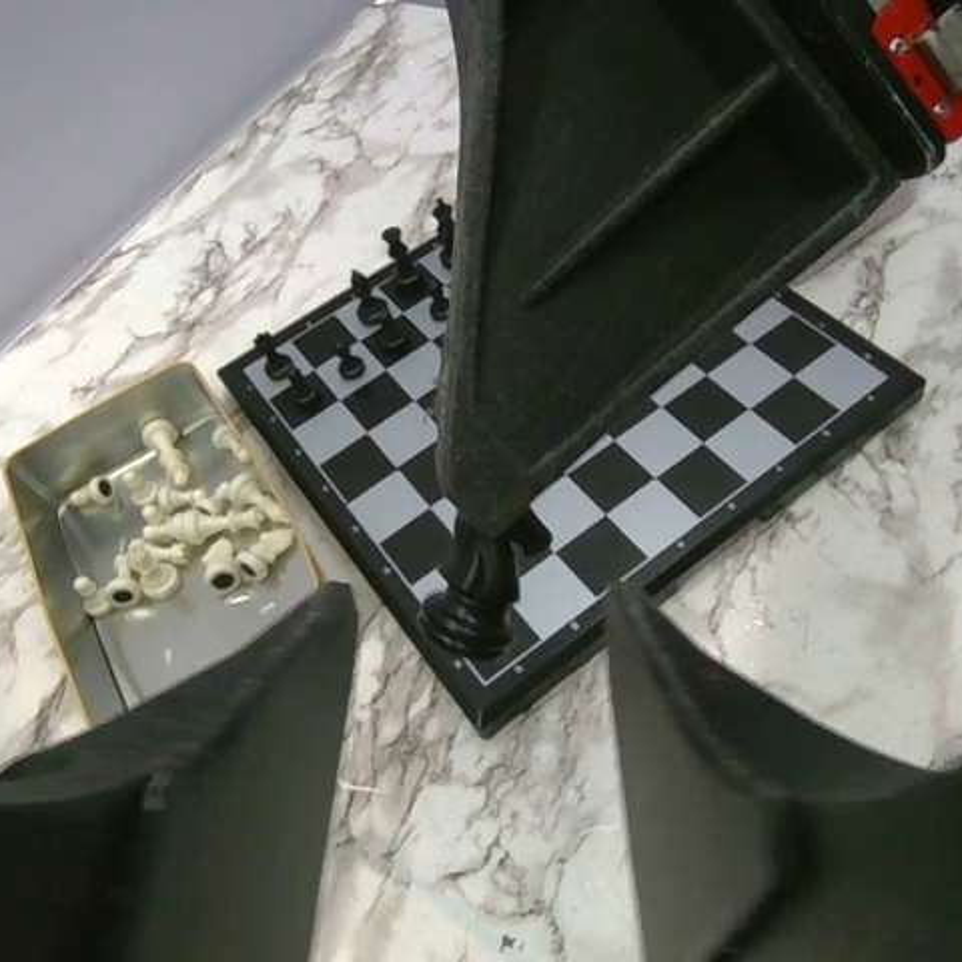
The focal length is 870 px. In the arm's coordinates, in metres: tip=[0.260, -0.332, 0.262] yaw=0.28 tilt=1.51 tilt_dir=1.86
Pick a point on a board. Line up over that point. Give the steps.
Board: at (792, 389)
Spot straight below the gripper: (603, 901)
Gap right in the picture ≈ 0.114 m
Gap up in the picture ≈ 0.234 m
Picture right, in the arm's axes = (cos(yaw), sin(yaw)) = (cos(0.28), sin(0.28)) = (0.961, 0.276)
Picture up, in the arm's axes = (-sin(yaw), cos(yaw)) = (-0.276, 0.961)
Move = gap right × picture right + gap up × picture up = 0.114 × (0.961, 0.276) + 0.234 × (-0.276, 0.961) = (0.045, 0.256) m
Goal = tip + move = (0.260, -0.332) + (0.045, 0.256) = (0.305, -0.076) m
Length of the move = √(0.045² + 0.256²) = 0.260 m
Lined up before the move (within 0.02 m)? 0.260 ≥ 0.02, so no
